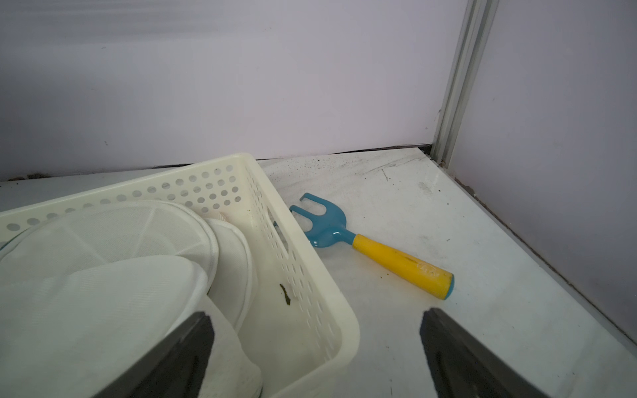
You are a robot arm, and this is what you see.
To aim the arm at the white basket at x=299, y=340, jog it 1 inch left and 4 inches down.
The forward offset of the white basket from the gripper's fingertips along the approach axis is 2 inches.
